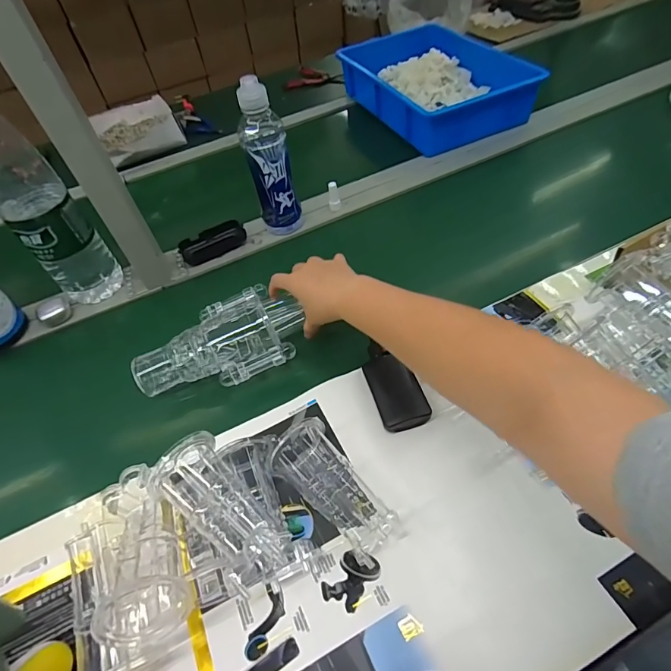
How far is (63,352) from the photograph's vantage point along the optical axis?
2.325ft

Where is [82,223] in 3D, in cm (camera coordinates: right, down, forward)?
(-36.1, -15.9, 60.2)

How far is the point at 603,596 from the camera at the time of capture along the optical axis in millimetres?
358

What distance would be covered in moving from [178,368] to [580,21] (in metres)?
1.470

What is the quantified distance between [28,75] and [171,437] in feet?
2.011

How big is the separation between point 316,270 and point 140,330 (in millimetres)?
405

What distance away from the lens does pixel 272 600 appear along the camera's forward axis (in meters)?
0.382

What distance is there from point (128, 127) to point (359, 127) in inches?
22.15

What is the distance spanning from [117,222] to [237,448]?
36.9 cm

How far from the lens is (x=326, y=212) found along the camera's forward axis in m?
0.756

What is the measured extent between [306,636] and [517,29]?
154.1cm

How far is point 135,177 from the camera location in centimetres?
90.8

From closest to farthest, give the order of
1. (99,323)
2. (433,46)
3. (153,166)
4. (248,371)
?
(248,371), (99,323), (153,166), (433,46)

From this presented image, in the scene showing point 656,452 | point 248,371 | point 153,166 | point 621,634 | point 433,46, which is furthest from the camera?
point 433,46

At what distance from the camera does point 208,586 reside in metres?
0.392

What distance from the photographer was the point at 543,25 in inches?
48.42

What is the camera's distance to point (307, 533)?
413 mm

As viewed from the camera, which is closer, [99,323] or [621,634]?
[621,634]

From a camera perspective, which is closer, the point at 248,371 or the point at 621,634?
the point at 621,634

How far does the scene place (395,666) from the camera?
34.4 centimetres

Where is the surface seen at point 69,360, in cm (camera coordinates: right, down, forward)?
(-45.5, 4.2, 72.3)

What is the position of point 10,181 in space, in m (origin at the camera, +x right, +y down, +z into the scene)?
(-0.406, -0.192, 0.528)

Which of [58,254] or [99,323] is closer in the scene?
[58,254]
